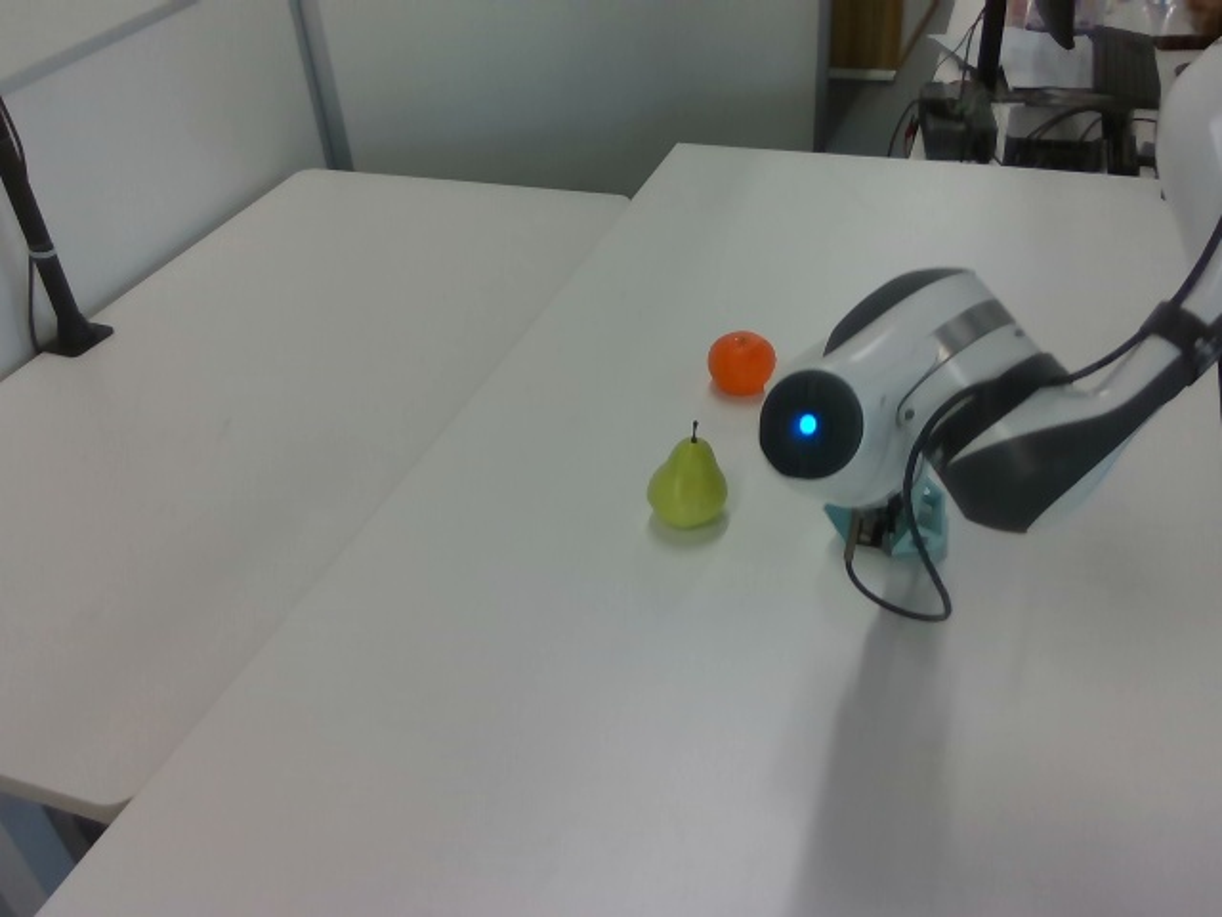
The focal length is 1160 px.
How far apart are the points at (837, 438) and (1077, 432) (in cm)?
14.0
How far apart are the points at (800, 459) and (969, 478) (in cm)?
10.3
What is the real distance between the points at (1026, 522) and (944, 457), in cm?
6.3
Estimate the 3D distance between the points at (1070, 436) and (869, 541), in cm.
26.7
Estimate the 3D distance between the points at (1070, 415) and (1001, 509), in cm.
6.8
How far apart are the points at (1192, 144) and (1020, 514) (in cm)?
24.3
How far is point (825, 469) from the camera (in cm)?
70.9
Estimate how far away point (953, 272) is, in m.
0.735
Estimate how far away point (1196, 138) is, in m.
0.692
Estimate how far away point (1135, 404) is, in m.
0.692
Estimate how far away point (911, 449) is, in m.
0.813
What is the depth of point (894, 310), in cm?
73.0
